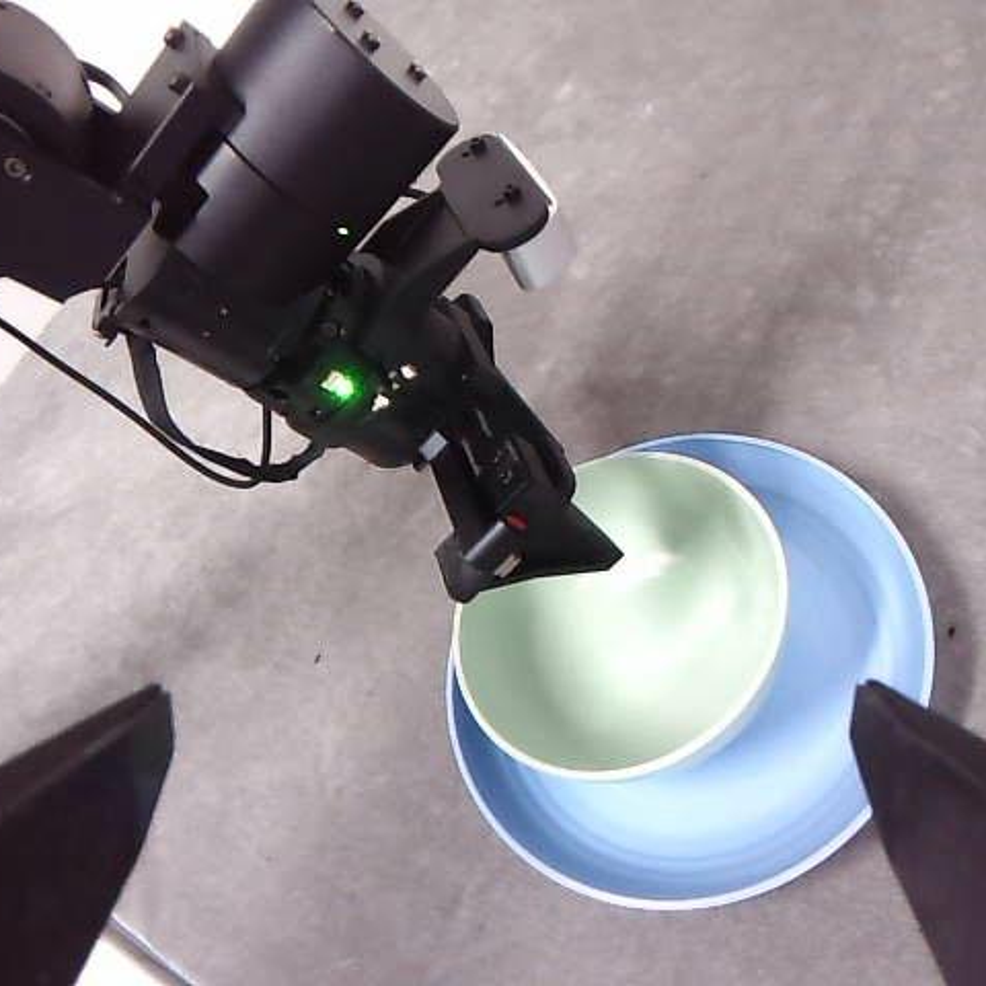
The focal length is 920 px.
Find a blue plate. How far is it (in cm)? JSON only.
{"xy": [711, 832], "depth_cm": 34.7}
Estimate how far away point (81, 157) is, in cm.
23.2
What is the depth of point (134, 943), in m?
0.448
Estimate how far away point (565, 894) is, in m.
0.366
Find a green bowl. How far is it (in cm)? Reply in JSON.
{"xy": [621, 672], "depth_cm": 39.6}
